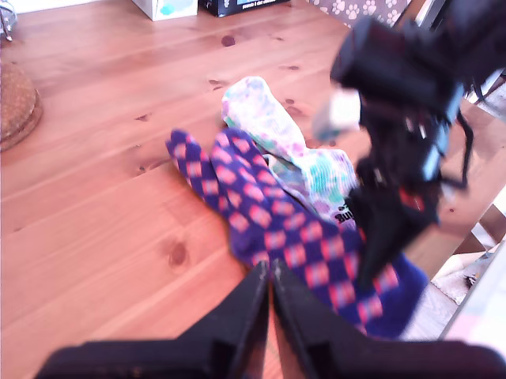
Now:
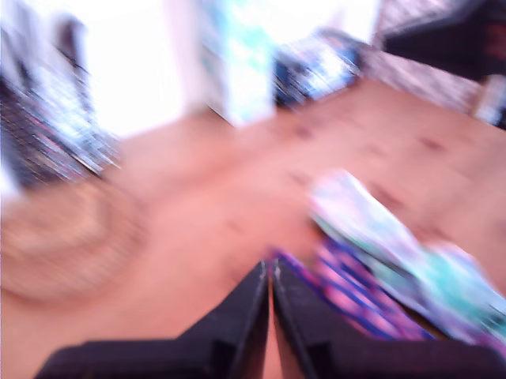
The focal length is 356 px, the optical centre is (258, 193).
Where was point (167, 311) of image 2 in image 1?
[64, 186]
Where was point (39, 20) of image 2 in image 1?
out of view
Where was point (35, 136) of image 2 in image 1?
out of view
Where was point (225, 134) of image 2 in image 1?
[142, 26]
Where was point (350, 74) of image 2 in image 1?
out of view
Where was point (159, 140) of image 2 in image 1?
[65, 21]
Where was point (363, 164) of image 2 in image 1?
[278, 77]
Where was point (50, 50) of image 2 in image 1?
out of view
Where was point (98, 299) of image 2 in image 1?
out of view
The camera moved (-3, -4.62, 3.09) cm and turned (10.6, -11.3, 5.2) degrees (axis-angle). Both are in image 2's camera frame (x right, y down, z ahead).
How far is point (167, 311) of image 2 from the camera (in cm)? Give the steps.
In image 1: (64, 186)
Lens distortion: small
With the camera's turn undone = (64, 186) rotated by (-10.6, 11.3, -5.2) degrees = (148, 264)
Shift in y = 264 - 311 = -47 px
Pixels from centre = 264 - 193 = 71 px
Depth = (focal length * move down - pixels from centre * move ahead) / shift = (356 * (-4.62) - 71 * 3.09) / (-47) = (-1644.72 - 219.39) / (-47) = -1864.11 / (-47) = 39.7 cm
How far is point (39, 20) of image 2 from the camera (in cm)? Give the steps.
In image 1: out of view, so can't triangulate
Depth: about 51.8 cm
